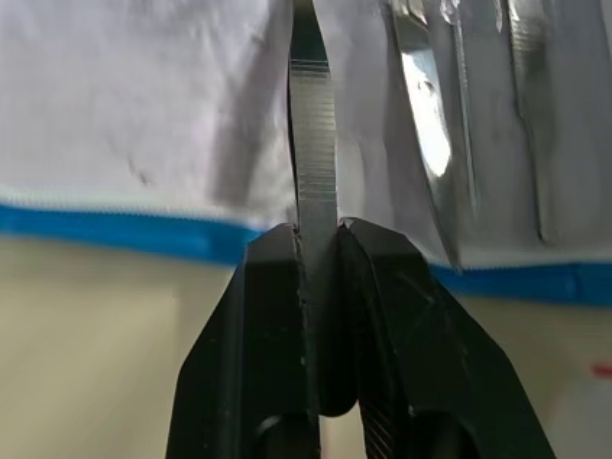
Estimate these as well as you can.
Determine the distance from the spot at pixel (284, 264) to the spot at pixel (556, 268). (Unit: mm) A rough figure will do. Answer: Best guess: 90 millimetres.
Please report the distance between the lens and the spot at pixel (284, 264). (Unit: mm) A rough figure will do. Answer: It's 78 millimetres away.
What depth would a depth sensor at the camera report for the spot at pixel (494, 131)? (Unit: mm) A rough figure will do. Answer: The depth is 148 millimetres.
Is the spot at pixel (556, 268) more distant from the camera than 80 millimetres? True or false? Answer: True
Next, the distance between the spot at pixel (188, 274) and the spot at pixel (494, 131). (Unit: mm) A rough figure will do. Answer: Looks like 85 millimetres.
What is the distance between the camera and the spot at pixel (566, 122)? (Unit: mm) A rough figure will do. Answer: The depth is 153 millimetres.
Let me know the depth of the spot at pixel (103, 274). (Unit: mm) A rough figure will do. Answer: About 121 millimetres.
Need depth of the spot at pixel (188, 274) from the camera. (Unit: mm) A rough figure will do. Answer: About 124 millimetres from the camera.
